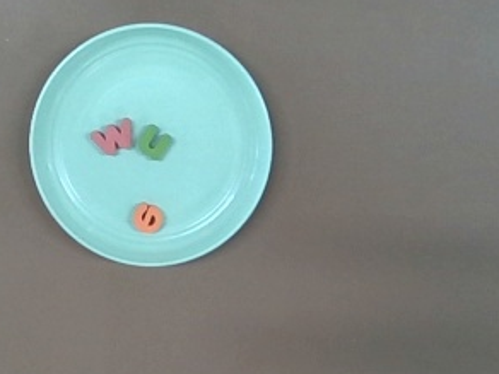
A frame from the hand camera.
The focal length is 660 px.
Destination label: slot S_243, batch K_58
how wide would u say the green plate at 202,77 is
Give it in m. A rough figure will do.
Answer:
0.20m
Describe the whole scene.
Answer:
A round, pale turquoise plate sits on a plain brownish-grey surface. On it are three small pieces: a pink one shaped like a W, a green one shaped like a U, and a rounded orange one. The rest of the surface is empty.
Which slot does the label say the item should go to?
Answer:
S_243
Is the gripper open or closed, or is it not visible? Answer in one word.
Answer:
Invisible
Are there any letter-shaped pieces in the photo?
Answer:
Yes, there are.
